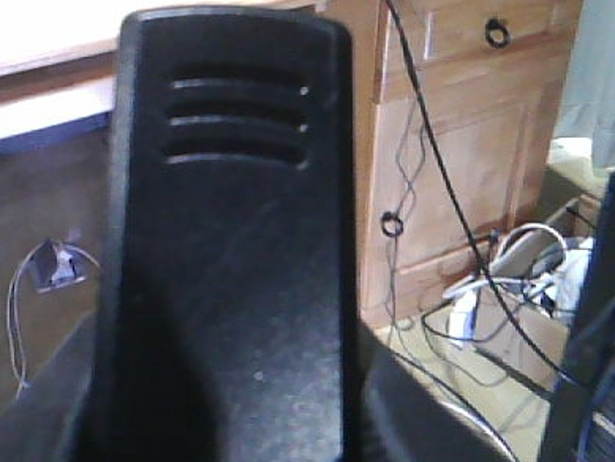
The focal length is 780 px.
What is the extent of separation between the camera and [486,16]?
49.84 inches

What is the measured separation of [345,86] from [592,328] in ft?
3.399

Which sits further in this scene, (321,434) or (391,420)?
(321,434)

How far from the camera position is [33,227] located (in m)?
1.833

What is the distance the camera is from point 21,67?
0.898m

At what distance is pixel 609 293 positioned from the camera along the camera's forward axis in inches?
41.03

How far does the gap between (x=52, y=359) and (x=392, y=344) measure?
58.28 inches

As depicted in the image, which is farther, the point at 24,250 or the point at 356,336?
the point at 24,250

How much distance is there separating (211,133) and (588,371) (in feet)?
3.586

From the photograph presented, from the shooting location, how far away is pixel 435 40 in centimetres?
124.0

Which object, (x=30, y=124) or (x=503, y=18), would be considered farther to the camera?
(x=503, y=18)

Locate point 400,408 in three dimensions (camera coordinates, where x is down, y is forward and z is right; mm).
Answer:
(21, 96, 11)

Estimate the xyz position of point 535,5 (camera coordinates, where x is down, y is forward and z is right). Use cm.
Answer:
(-37.1, 131.1, 37.1)

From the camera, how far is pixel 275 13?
0.125m

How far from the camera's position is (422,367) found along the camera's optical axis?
1.503 metres

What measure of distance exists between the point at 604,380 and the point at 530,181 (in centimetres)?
56.7

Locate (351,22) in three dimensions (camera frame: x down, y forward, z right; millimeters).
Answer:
(-310, 1159, 66)

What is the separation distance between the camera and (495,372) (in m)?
1.481

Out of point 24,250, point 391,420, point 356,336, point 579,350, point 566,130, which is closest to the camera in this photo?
point 391,420

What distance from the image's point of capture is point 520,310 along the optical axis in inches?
58.02

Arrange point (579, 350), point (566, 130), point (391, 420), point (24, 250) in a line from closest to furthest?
1. point (391, 420)
2. point (579, 350)
3. point (24, 250)
4. point (566, 130)

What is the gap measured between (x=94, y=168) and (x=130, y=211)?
201.2 centimetres

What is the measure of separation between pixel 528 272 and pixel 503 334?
171mm
